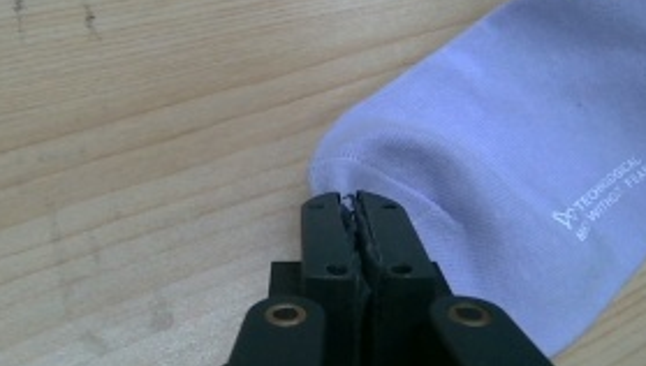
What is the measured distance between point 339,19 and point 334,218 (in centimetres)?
9.8

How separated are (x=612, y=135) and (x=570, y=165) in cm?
2.2

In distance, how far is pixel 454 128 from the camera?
0.142m

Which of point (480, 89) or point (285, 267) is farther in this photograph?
point (480, 89)

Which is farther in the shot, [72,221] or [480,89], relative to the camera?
[480,89]

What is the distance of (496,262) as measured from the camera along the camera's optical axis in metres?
0.115

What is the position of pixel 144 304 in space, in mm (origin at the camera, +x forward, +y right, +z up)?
(121, -44, -30)

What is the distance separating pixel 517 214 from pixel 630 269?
4.5 centimetres

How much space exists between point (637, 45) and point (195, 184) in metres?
0.148

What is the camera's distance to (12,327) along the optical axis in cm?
11.4

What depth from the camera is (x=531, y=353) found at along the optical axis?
0.209 ft

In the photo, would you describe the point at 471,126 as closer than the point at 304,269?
No

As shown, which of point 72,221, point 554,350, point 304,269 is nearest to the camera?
point 304,269

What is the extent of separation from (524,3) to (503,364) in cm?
14.8

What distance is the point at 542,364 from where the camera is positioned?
61 mm

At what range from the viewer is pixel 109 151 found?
0.456ft

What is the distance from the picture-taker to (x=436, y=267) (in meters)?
0.086

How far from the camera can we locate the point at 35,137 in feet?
0.454

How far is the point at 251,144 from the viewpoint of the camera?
14.5 centimetres

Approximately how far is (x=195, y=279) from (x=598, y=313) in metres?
0.103

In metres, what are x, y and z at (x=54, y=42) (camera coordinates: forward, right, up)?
(0.154, -0.084, 0.044)

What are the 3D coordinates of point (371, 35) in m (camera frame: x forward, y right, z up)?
(0.170, 0.016, 0.049)

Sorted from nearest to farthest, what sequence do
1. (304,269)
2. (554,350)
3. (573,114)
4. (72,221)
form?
(304,269)
(554,350)
(72,221)
(573,114)
